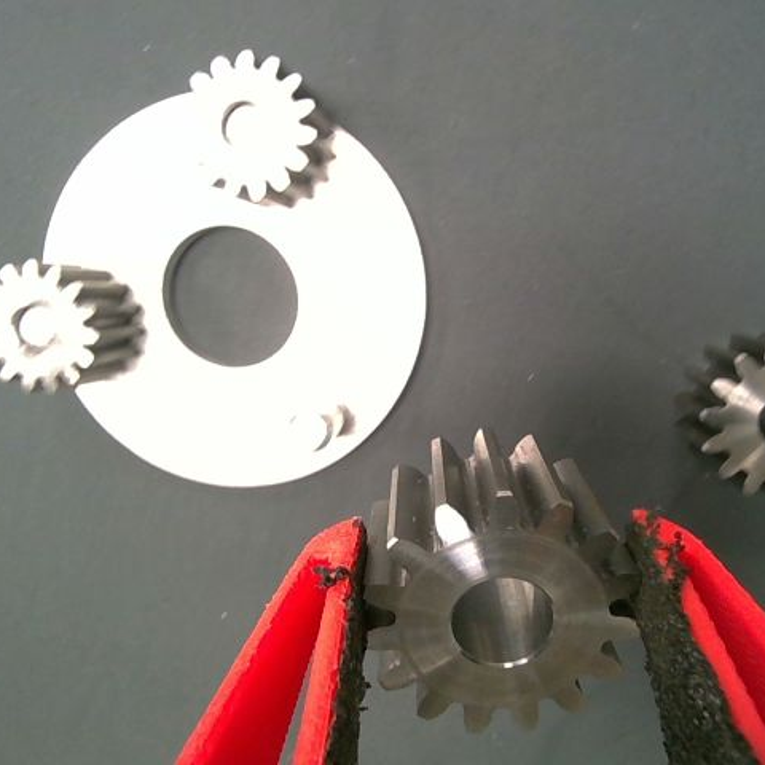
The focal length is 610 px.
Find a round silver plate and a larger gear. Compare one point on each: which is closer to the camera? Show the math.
Round silver plate: at (223, 426), depth ≈ 22.3 cm
Larger gear: at (499, 569), depth ≈ 8.4 cm
Comparison: 8.4 < 22.3
Closer to the camera: larger gear
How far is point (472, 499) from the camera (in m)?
0.091
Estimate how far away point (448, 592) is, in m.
0.084
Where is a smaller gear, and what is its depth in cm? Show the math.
Location: (61, 325)
Edge pixels: (57, 266), (57, 388)
Span in pixels = 388 - 266 = 122 px
Actual span ≈ 3.9 cm
Distance = focal length * actual span / span in pixels = 610 * 3.9 / 122 = 19.5 cm
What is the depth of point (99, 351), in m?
0.199
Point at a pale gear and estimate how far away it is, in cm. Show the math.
Location: (263, 134)
Edge pixels: (247, 49), (267, 196)
Span in pixels = sqrt((267 - 247)^2 + (196 - 49)^2) = 148 px
Actual span ≈ 4.5 cm
Distance = focal length * actual span / span in pixels = 610 * 4.5 / 148 = 18.5 cm
